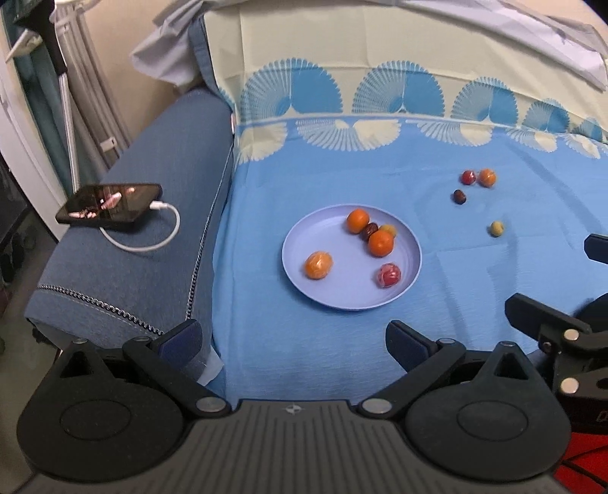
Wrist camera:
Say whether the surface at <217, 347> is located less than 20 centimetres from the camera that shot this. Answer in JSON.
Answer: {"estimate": false}
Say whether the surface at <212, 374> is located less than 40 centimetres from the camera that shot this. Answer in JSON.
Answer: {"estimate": true}
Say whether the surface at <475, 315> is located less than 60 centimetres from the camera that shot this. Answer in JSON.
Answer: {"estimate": true}
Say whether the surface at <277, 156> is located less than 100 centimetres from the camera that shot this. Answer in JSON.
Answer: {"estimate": true}
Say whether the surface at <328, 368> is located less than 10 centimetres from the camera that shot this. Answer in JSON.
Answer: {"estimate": false}
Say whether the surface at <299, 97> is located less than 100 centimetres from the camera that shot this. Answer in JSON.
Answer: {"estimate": true}
